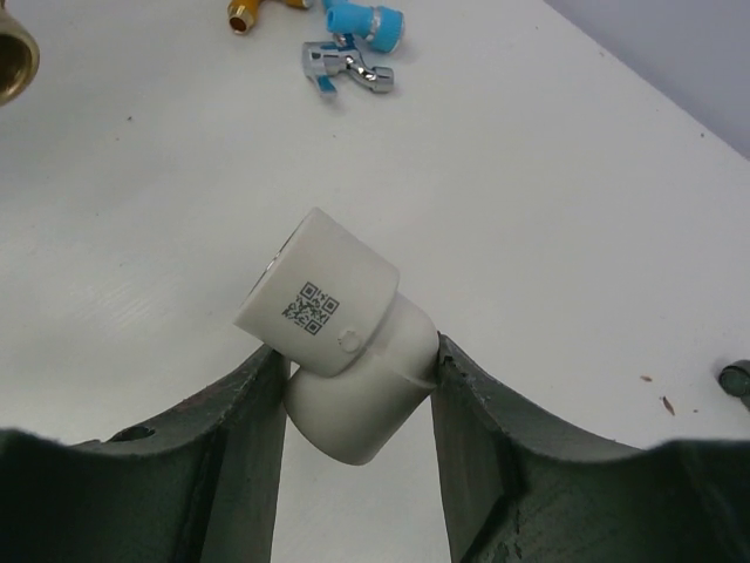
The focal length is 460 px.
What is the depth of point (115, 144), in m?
0.377
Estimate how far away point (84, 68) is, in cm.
40.3
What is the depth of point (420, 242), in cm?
38.5
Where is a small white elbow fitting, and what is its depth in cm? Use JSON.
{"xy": [326, 305], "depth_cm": 10.8}
